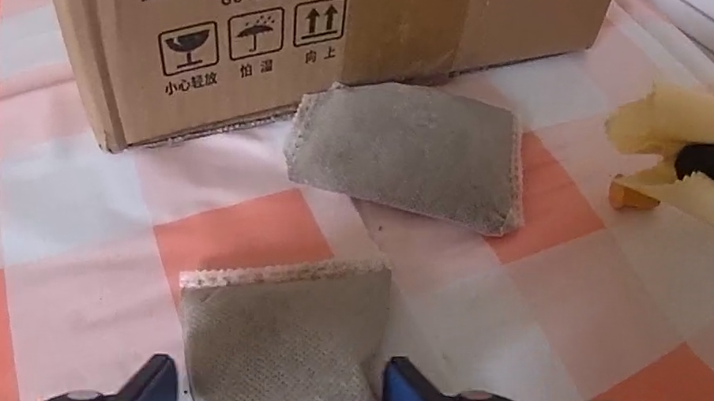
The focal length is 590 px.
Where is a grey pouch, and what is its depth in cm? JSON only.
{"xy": [430, 152], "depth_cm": 20.8}
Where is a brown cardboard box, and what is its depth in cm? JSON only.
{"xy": [167, 56], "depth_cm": 19.3}
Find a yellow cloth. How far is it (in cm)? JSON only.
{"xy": [667, 120], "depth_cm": 15.8}
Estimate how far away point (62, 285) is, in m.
0.190
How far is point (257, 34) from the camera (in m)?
0.200
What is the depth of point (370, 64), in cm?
23.2
